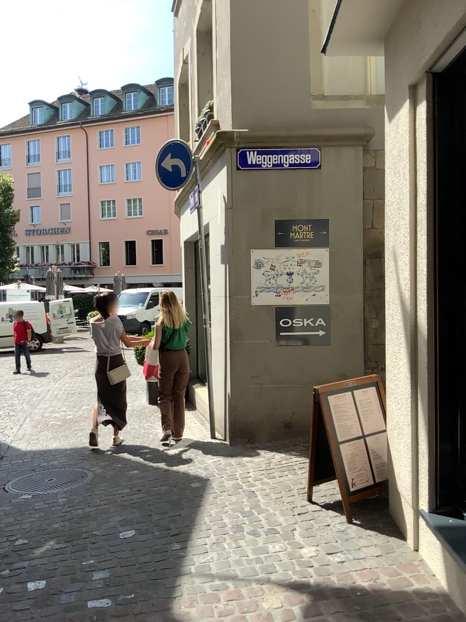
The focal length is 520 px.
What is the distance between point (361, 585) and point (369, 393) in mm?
1288

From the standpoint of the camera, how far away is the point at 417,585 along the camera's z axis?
8.15 feet

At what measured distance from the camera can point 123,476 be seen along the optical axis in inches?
170

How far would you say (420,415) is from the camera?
2713 mm

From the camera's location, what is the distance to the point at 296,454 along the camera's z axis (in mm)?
4824

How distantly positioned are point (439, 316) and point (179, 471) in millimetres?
2712

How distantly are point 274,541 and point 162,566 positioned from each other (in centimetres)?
65

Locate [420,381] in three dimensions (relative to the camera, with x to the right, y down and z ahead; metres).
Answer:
(0.97, 0.38, 2.70)

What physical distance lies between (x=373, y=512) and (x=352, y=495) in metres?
0.17

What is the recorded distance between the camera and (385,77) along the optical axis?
309cm

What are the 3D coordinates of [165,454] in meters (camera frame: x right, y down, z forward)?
(-0.66, 1.38, 4.92)

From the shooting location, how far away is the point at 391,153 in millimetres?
3020

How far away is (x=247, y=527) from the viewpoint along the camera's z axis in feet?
10.4

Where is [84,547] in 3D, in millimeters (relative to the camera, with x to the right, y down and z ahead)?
(-890, 1417, 3078)

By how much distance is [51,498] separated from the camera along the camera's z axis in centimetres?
391

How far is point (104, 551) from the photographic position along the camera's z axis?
3004 mm

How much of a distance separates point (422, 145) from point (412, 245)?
1.69 ft
